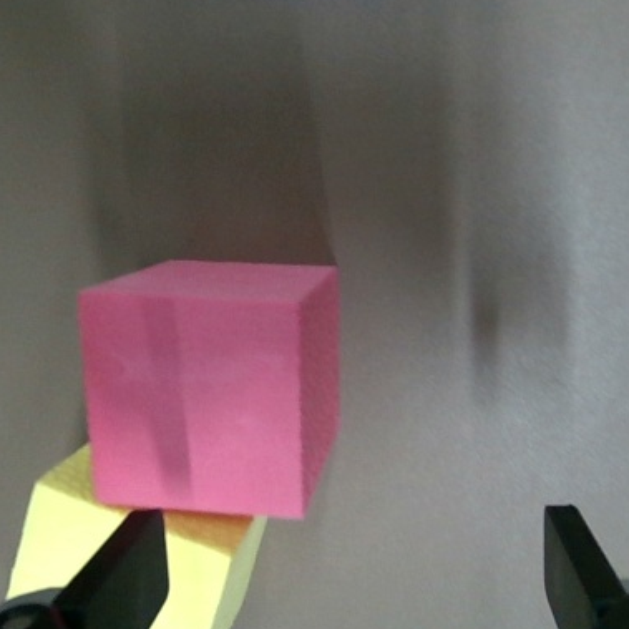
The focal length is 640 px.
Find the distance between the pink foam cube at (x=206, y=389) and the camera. 165 millimeters
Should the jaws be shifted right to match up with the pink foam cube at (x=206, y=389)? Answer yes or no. no
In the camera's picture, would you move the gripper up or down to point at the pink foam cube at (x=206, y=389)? up
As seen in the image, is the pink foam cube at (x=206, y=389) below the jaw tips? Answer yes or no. no
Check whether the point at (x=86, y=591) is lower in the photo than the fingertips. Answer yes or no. yes
